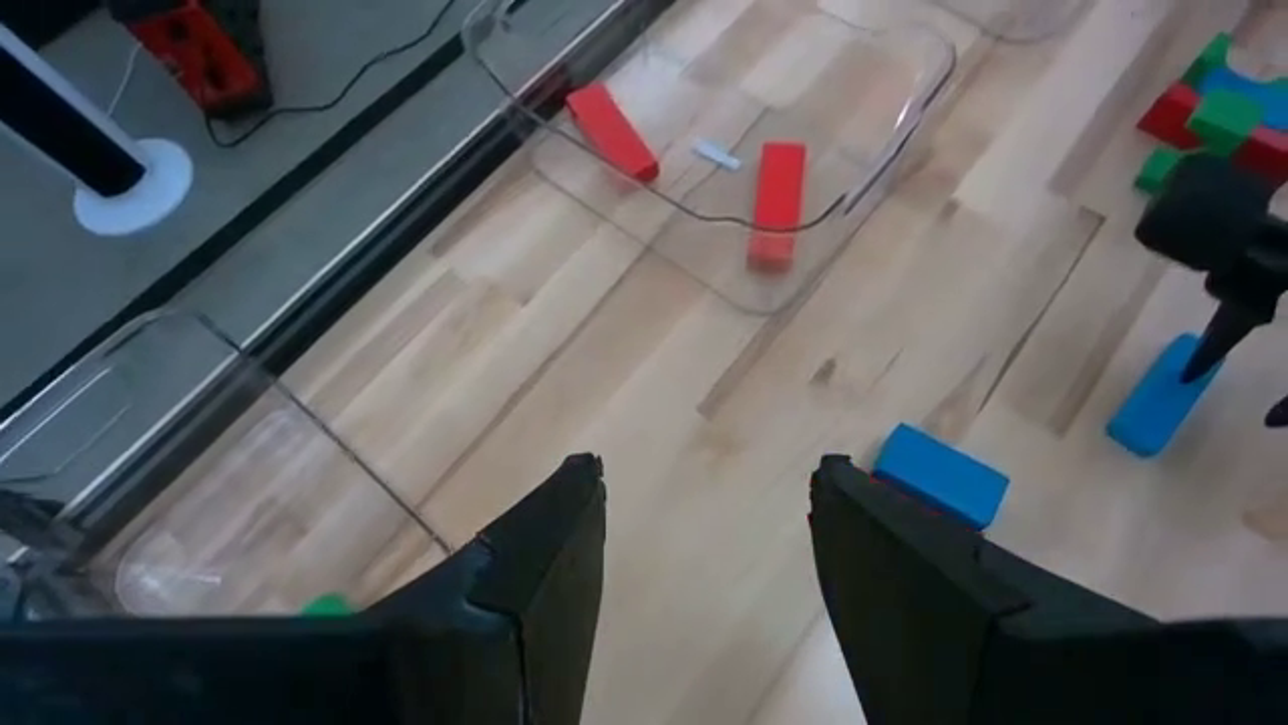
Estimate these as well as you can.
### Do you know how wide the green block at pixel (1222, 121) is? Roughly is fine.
3 centimetres

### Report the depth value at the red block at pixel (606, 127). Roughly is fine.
46 centimetres

